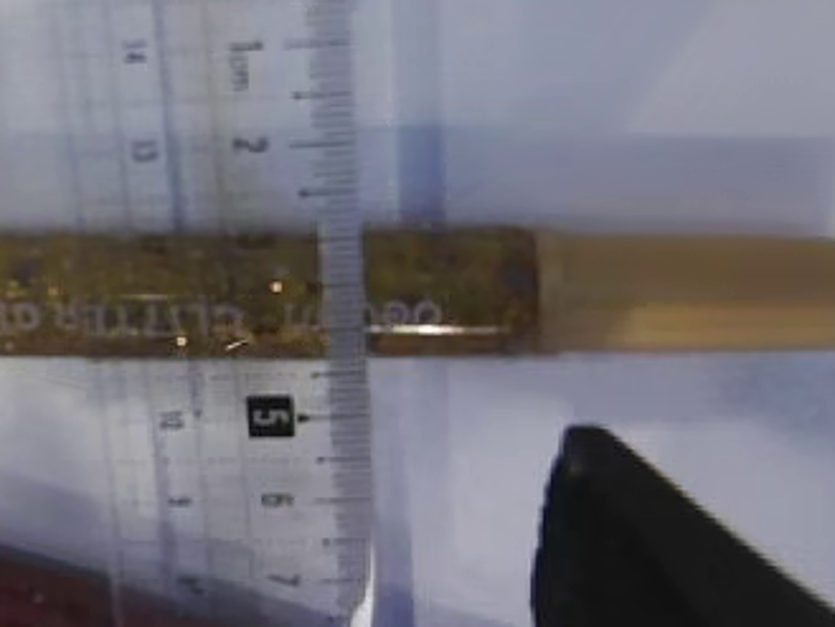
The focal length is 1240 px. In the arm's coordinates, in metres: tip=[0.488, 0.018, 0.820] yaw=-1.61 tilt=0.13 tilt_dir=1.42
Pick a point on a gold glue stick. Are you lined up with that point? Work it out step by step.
Gold glue stick: at (201, 293)
Where the gripper would land: (254, 395)
Error right in the image ≈ -0.005 m
Error up in the image ≈ 0.011 m
Image right, in the arm's axes = (cos(yaw), sin(yaw)) = (cos(-1.61), sin(-1.61)) = (-0.039, -0.999)
Image up, in the arm's axes = (-sin(yaw), cos(yaw)) = (0.999, -0.039)
Move = error right × image right + error up × image up = -0.005 × (-0.039, -0.999) + 0.011 × (0.999, -0.039) = (0.011, 0.005) m
Goal = tip + move = (0.488, 0.018) + (0.011, 0.005) = (0.499, 0.023) m
Distance to move = √(0.011² + 0.005²) = 0.012 m
Lined up (within 0.02 m)? 0.012 < 0.02, so yes
